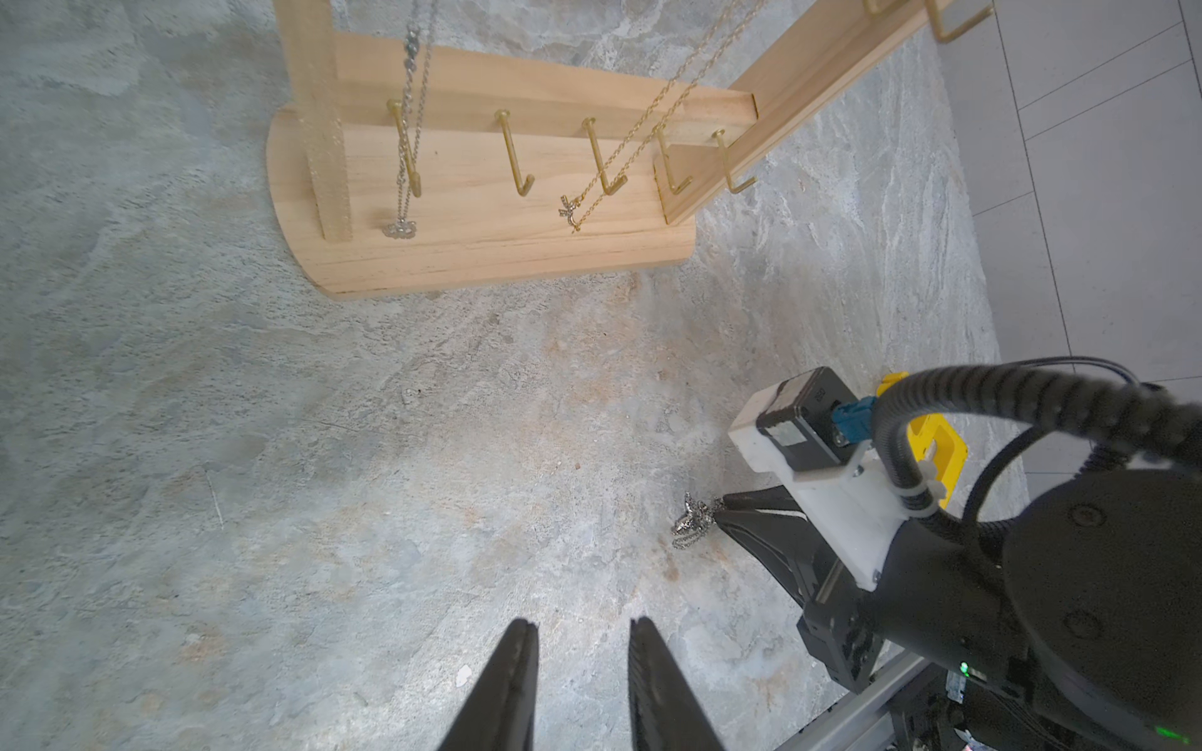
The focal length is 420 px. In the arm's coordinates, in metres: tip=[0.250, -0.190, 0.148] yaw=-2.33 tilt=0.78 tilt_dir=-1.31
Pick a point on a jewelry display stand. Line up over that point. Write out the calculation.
Jewelry display stand: pixel (494, 233)
Going straight down, the gripper lands at: (461, 543)
Error right in the picture ~ 0.008 m
Error up in the picture ~ 0.156 m
Picture right, in the arm's axes = (cos(yaw), sin(yaw)) = (cos(-2.33), sin(-2.33)) = (-0.688, -0.725)
Picture up, in the arm's axes = (-sin(yaw), cos(yaw)) = (0.725, -0.688)
Move = error right * picture right + error up * picture up = 0.008 * (-0.688, -0.725) + 0.156 * (0.725, -0.688) = (0.108, -0.113) m
Goal = tip + move = (0.250, -0.190) + (0.108, -0.113) = (0.358, -0.303) m
Length of the move = sqrt(0.108**2 + (-0.113)**2) = 0.156 m
Lined up already (within 0.02 m)? 0.156 >= 0.02, so no
